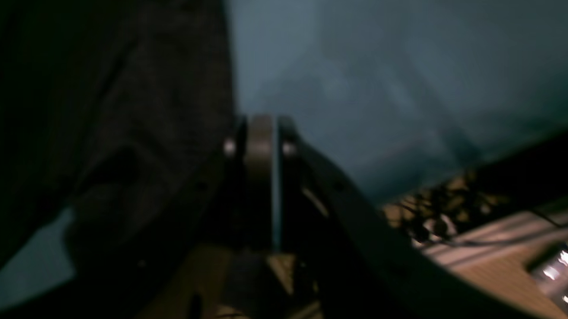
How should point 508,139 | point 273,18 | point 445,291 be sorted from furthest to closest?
1. point 273,18
2. point 508,139
3. point 445,291

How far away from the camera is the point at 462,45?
4.76 inches

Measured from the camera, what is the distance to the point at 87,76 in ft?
0.898

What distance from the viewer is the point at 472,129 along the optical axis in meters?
0.118

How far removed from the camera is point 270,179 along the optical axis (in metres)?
0.097

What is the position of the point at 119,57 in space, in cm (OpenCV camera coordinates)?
(-12.9, -8.0, 24.8)

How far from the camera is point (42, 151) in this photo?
1.014ft

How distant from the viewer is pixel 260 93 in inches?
6.59

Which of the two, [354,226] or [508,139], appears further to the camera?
[508,139]

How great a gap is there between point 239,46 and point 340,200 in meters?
0.131

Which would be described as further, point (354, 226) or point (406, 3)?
point (406, 3)

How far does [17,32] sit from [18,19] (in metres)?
0.016

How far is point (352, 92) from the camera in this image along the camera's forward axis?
0.465 ft

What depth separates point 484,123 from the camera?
0.116m

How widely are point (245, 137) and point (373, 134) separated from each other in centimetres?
6.1

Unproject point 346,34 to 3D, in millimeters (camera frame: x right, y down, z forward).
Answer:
(28, -57, 146)

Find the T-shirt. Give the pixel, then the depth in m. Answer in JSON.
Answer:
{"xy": [68, 85], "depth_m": 0.292}

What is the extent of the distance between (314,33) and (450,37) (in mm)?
59
